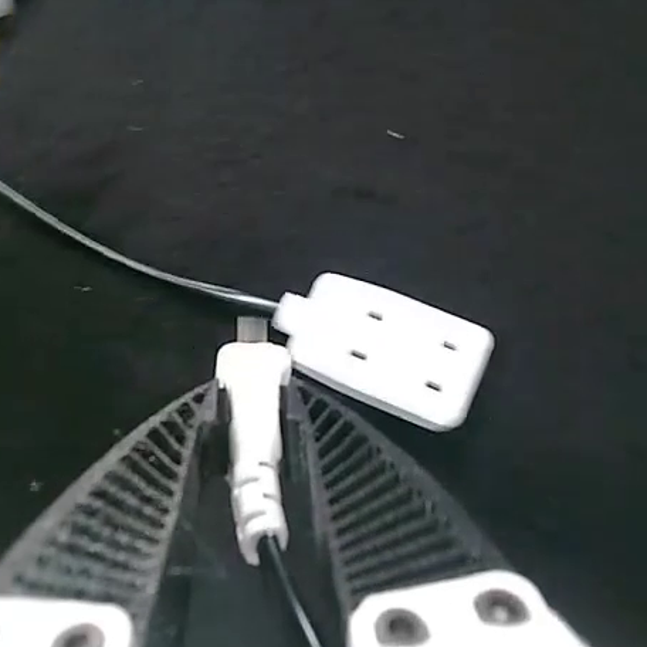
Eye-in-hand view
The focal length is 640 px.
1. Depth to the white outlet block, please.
I'd say 6.7 inches.
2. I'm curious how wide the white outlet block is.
Maybe 1.2 inches.
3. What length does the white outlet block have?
Estimated 2.3 inches.
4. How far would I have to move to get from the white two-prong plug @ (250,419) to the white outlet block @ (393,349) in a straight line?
Approximately 2.4 inches.
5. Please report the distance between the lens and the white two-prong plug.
About 4.8 inches from the camera.
